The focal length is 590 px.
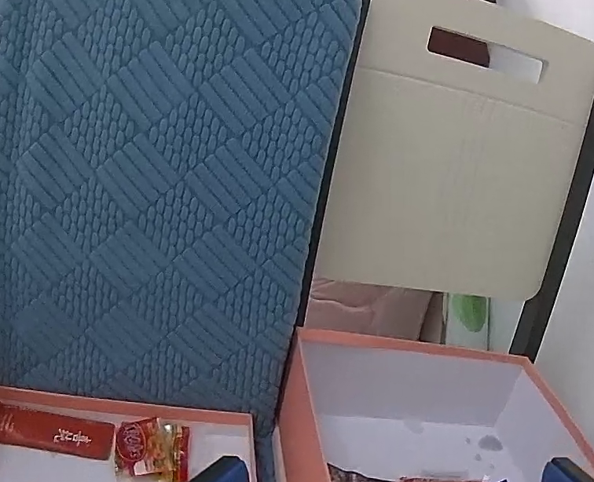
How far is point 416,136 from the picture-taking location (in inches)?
24.45

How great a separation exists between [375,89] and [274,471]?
1.387ft

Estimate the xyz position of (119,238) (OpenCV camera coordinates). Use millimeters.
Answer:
(-181, -8, 589)

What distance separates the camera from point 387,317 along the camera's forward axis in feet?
4.113

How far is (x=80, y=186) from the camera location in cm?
56.6

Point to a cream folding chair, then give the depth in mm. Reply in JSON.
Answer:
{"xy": [461, 152], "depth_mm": 632}

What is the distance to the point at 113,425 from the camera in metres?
0.630

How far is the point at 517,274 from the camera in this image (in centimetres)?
69.5

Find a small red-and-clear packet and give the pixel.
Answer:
[152, 447]

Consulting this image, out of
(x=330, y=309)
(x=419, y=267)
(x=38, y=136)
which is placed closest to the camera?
(x=38, y=136)

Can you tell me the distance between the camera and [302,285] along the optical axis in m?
0.652

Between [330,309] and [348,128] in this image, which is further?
[330,309]

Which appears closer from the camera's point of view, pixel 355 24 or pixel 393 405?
pixel 355 24

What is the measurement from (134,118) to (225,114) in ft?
0.292

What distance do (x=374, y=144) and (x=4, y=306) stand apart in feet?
1.425

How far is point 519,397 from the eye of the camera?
0.669m

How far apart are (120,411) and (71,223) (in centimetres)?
22.5

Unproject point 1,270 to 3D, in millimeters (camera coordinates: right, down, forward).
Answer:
(-318, 17, 576)

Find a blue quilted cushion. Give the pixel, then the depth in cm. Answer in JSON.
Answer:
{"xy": [163, 152], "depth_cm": 56.9}

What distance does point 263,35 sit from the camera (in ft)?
1.773

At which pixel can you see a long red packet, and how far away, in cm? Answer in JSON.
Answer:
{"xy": [49, 431], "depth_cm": 59.5}

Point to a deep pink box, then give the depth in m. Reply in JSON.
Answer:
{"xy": [320, 466], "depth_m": 0.456}
